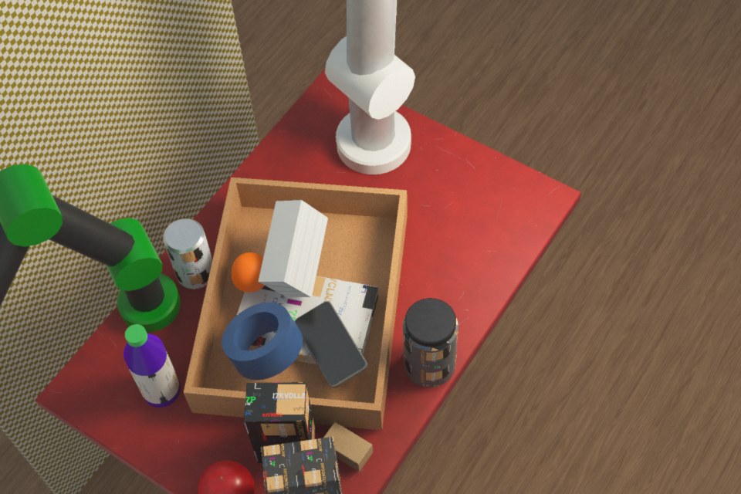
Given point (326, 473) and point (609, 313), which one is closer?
point (326, 473)

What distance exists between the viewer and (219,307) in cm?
184.3

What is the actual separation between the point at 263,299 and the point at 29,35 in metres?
0.548

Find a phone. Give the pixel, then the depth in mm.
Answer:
[330,344], 1752 mm

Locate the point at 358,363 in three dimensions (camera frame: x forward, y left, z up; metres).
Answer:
(1.723, 0.018, -0.180)

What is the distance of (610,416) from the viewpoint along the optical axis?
263.3 cm

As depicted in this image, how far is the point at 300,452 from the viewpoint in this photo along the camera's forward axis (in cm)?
152.8

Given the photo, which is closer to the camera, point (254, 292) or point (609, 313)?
point (254, 292)

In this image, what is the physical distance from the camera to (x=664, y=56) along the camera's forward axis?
10.523ft

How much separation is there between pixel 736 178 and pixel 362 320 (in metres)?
1.568

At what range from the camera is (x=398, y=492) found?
2.555 meters

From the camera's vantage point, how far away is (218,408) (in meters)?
1.729

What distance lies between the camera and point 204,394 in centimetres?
168.9

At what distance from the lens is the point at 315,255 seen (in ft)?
5.920

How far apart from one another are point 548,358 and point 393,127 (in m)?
0.984

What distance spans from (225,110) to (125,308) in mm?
655

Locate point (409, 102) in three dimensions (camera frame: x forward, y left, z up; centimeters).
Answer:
(315.4, -11.0, 40.8)

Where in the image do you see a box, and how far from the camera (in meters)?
(301, 468), 1.516 meters

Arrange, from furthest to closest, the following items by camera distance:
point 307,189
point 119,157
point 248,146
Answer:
point 248,146 → point 119,157 → point 307,189
